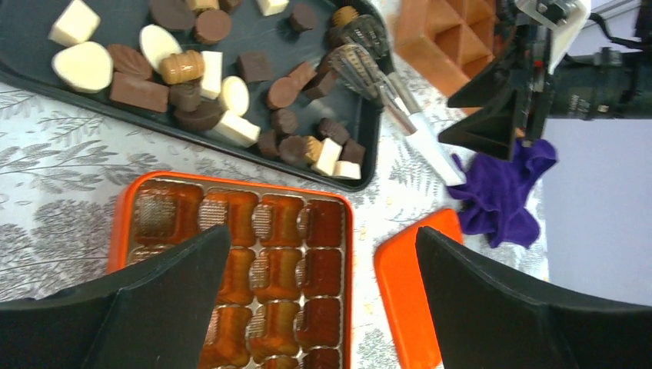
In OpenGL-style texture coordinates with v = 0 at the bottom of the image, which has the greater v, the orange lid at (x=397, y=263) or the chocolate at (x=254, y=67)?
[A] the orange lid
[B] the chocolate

[B]

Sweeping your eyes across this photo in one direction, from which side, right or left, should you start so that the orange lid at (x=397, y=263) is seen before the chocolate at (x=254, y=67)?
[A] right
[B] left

[A]

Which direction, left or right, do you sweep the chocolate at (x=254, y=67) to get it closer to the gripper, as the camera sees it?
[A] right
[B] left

[A]

